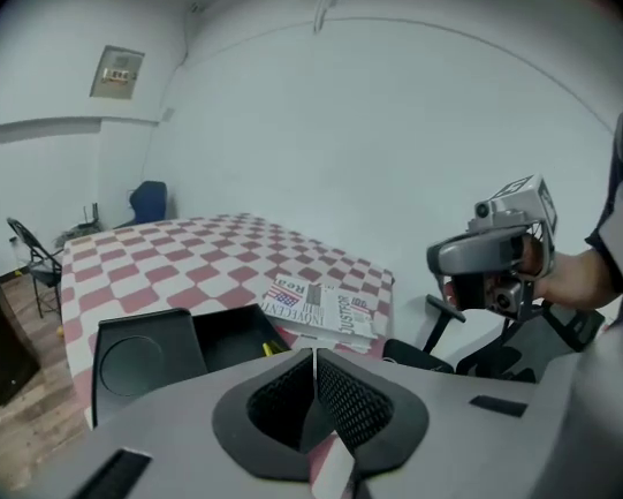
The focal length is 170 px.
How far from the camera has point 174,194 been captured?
155.3 cm

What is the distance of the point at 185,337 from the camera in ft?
0.617

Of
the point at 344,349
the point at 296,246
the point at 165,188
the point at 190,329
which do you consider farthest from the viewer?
the point at 165,188

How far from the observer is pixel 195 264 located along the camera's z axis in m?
0.457

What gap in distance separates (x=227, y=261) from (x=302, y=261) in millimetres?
274

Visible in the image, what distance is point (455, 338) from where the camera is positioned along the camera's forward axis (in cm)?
67.8

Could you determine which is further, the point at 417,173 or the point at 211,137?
the point at 211,137

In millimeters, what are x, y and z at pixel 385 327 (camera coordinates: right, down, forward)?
(195, 205, 410)

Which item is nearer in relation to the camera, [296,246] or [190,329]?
[190,329]

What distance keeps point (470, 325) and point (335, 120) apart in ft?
4.090

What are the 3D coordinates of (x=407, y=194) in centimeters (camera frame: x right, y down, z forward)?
(43.8, -26.0, 72.7)

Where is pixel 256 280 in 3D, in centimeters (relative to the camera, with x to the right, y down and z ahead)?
(-15.5, 8.6, 46.8)

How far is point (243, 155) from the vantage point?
1.069m

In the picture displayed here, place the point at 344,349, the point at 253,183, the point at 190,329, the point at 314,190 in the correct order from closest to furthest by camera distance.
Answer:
the point at 190,329 < the point at 344,349 < the point at 314,190 < the point at 253,183

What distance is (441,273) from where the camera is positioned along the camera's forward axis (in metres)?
0.123

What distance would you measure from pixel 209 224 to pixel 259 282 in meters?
0.523

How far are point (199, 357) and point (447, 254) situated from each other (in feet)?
0.934

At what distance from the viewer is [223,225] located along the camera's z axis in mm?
814

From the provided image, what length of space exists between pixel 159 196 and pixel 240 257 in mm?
1568

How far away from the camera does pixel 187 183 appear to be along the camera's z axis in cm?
141.5

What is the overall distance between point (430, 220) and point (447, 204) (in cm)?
10.8

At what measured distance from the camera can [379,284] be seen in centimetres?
64.1
